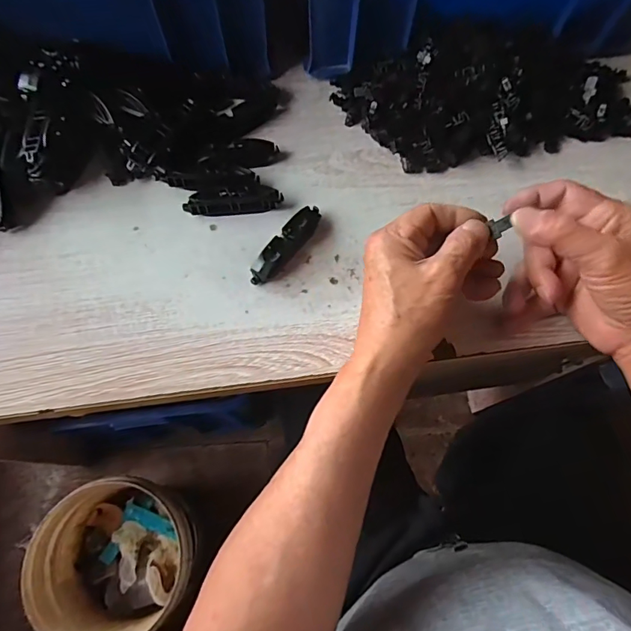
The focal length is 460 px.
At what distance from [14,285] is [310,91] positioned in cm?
31.4

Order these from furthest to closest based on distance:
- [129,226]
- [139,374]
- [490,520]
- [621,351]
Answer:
[490,520], [129,226], [139,374], [621,351]

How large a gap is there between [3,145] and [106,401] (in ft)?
0.72

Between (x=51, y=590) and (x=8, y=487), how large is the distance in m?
0.32

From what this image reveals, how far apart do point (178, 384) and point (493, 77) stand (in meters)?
0.36

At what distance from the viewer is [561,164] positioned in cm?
41.2

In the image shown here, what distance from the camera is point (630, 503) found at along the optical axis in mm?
565

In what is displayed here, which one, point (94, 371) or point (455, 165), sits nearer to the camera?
point (94, 371)

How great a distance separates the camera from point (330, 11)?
38.1 cm

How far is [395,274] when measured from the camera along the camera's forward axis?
289mm

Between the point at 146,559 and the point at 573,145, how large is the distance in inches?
38.30

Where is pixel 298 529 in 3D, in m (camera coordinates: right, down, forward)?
(-0.010, 0.130, 0.276)

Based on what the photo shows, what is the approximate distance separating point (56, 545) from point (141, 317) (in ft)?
2.30

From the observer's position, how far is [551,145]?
1.360ft

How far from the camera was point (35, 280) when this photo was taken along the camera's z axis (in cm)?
37.1

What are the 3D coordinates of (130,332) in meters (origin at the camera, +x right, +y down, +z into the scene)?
(-0.144, 0.013, 0.356)

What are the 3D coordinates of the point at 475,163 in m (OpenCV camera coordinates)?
(0.145, -0.138, 0.413)

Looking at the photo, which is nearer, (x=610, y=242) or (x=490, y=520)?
(x=610, y=242)

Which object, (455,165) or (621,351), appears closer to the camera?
(621,351)

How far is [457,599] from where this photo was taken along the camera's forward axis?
12.77 inches

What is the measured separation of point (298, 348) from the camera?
0.35 meters

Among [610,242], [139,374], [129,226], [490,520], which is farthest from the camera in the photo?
[490,520]

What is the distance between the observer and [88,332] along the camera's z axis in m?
0.36
